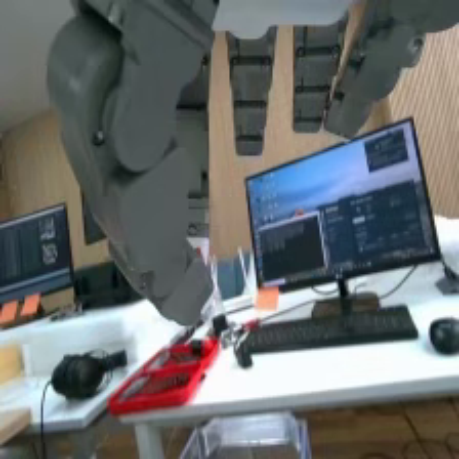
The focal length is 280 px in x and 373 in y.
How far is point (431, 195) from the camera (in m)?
2.12
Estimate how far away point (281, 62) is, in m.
2.67
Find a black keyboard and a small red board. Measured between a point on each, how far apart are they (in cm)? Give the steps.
Black keyboard: pixel (390, 324), depth: about 67.9 cm
Small red board: pixel (175, 376), depth: about 73.3 cm
Gap across the image: about 54.6 cm
Depth gap = 73.3 - 67.9 = 5.4 cm
Total distance = sqrt(gap across the image^2 + depth gap^2) = sqrt(54.6^2 + 5.4^2) = 54.9 cm
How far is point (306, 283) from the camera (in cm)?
92.5
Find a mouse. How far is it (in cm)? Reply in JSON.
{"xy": [443, 332], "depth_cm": 54.6}
